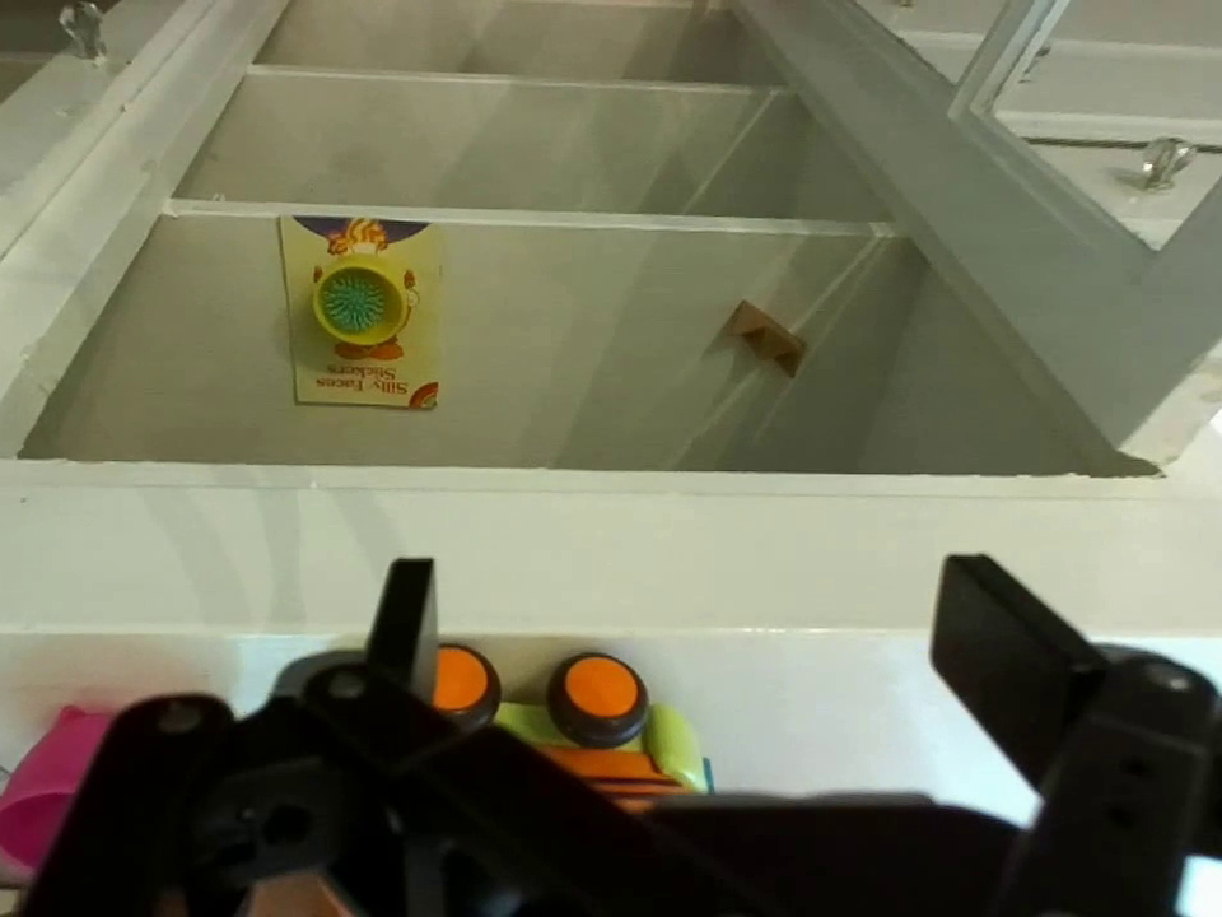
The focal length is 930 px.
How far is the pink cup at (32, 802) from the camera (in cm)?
28.7
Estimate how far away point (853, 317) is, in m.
0.654
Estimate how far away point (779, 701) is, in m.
0.295
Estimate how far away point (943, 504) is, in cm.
32.6
